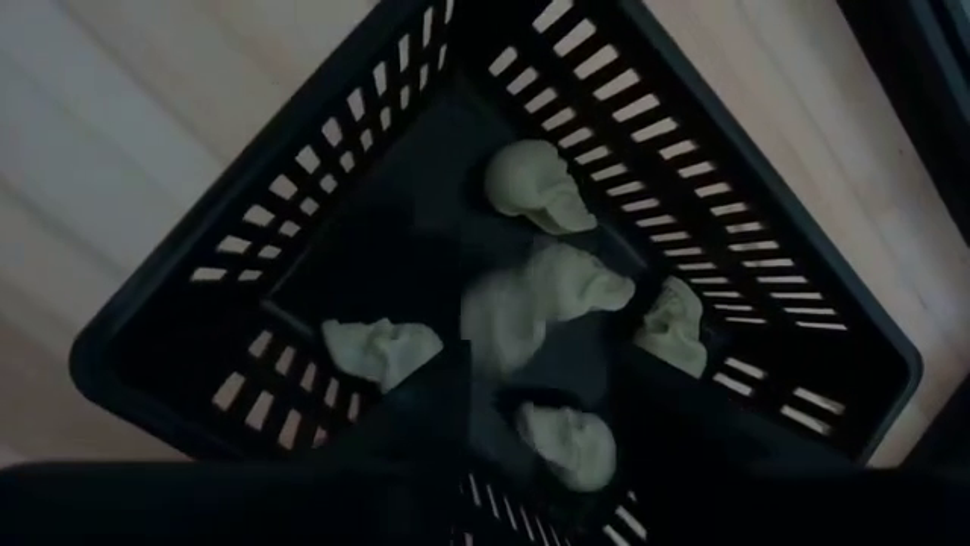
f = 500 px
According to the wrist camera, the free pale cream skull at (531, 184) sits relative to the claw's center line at 3.3 centimetres up.
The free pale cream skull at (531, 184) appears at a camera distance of 13.0 centimetres.
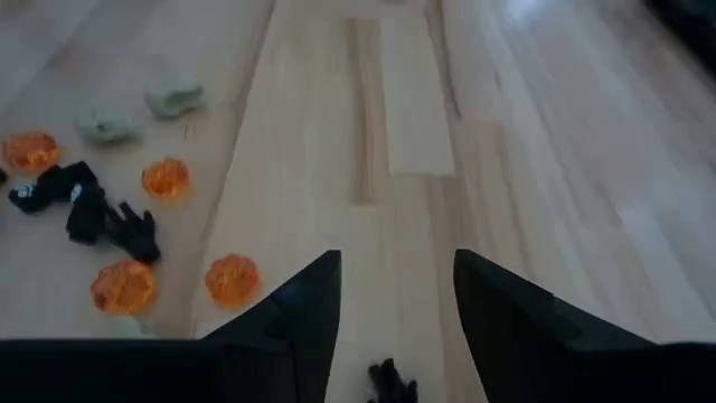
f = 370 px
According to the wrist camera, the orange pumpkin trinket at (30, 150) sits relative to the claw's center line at 1.4 centimetres up.
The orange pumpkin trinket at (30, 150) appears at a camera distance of 19.4 centimetres.
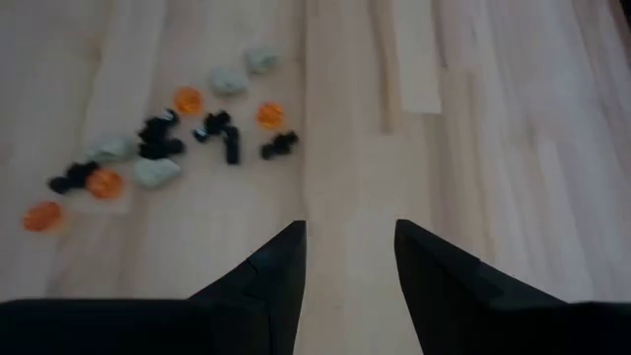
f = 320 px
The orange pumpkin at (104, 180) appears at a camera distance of 24.9 centimetres.
